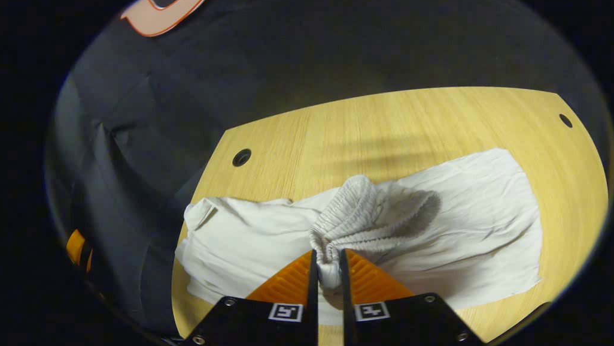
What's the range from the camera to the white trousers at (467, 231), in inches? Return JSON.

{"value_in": 5.4}

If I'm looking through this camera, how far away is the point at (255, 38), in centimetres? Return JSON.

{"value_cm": 28.4}

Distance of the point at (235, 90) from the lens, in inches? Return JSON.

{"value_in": 16.9}

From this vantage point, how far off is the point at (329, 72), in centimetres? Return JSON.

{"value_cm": 36.6}

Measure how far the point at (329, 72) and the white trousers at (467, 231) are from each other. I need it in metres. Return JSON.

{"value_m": 0.412}

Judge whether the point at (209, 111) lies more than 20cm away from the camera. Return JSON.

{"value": true}

